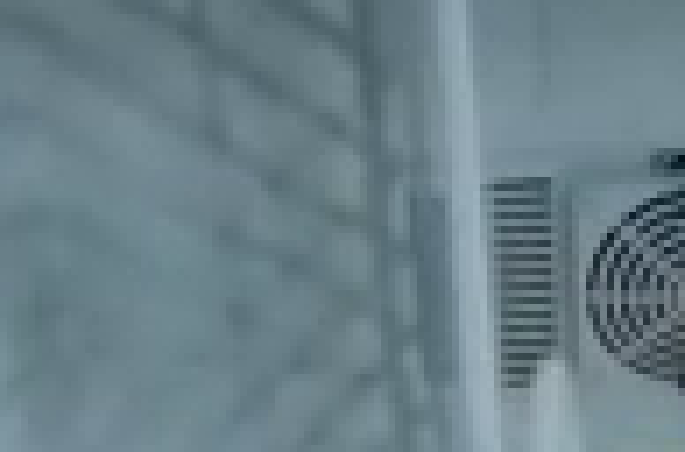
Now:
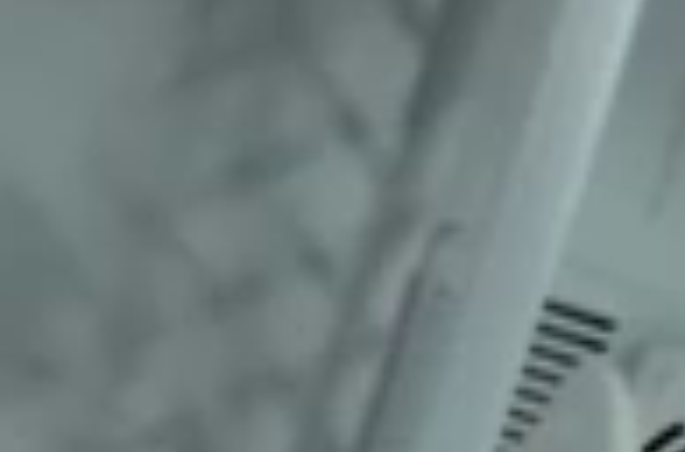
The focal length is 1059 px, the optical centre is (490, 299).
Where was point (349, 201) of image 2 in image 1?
[350, 172]
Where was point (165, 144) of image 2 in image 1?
[221, 184]
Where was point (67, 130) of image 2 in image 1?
[152, 202]
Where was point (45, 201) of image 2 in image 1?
[157, 251]
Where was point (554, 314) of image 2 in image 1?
[510, 190]
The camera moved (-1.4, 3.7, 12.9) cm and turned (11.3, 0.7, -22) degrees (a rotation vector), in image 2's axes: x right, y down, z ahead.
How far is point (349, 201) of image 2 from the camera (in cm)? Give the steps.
In image 1: (350, 172)
Lens distortion: small
Corrected for the turn = (350, 172) rotated by (-11.3, -0.7, 22) degrees = (356, 331)
Parallax in y = 331 − 201 = 130 px
Pixels from centre = 331 − 299 = 32 px
Depth = (focal length × move down − pixels from centre × move ahead) ÷ parallax = (1059 × 3.7 − 32 × 12.9) ÷ 130 = (3918.3 − 412.8) ÷ 130 = 3505.5 ÷ 130 = 27.0 cm
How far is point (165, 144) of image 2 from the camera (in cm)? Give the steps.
In image 1: (221, 184)
Lens distortion: too large to triangulate
Depth ≈ 26.5 cm
